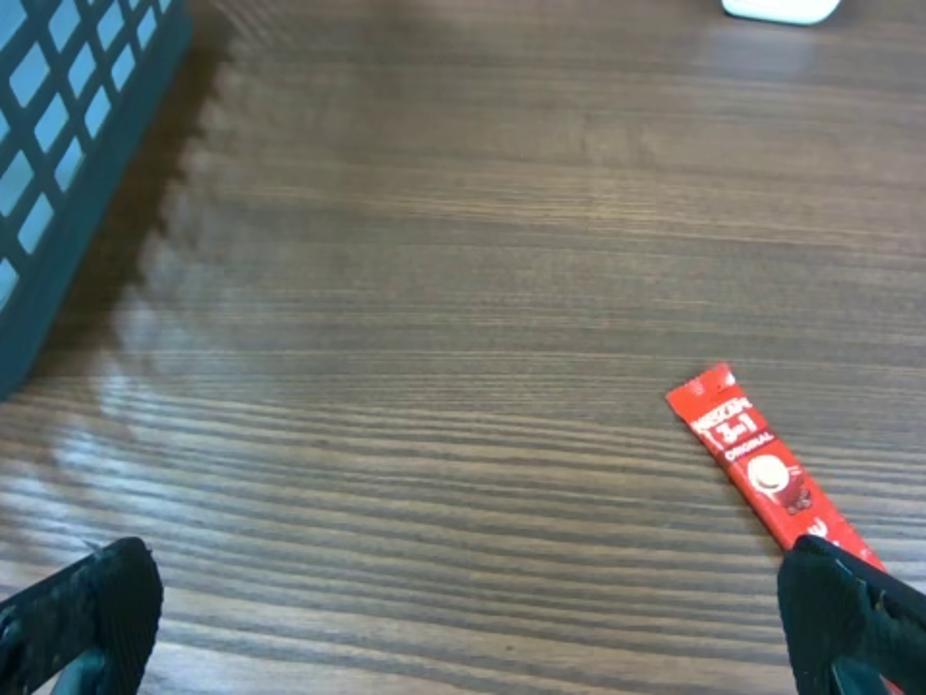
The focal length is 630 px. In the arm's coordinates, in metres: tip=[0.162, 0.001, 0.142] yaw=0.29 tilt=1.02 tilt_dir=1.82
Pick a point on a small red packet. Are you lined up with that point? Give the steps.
Small red packet: pixel (793, 508)
Spot straight below the gripper: (440, 669)
Error right in the picture ≈ 0.146 m
Error up in the picture ≈ 0.061 m
Picture right, in the arm's axes = (cos(yaw), sin(yaw)) = (cos(0.29), sin(0.29)) = (0.958, 0.286)
Picture up, in the arm's axes = (-sin(yaw), cos(yaw)) = (-0.286, 0.958)
Move = error right · picture right + error up · picture up = 0.146 · (0.958, 0.286) + 0.061 · (-0.286, 0.958) = (0.122, 0.100) m
Goal = tip + move = (0.162, 0.001) + (0.122, 0.100) = (0.284, 0.101) m
Length of the move = √(0.122² + 0.100²) = 0.158 m
Lined up (within 0.02 m)? 0.158 ≥ 0.02, so no
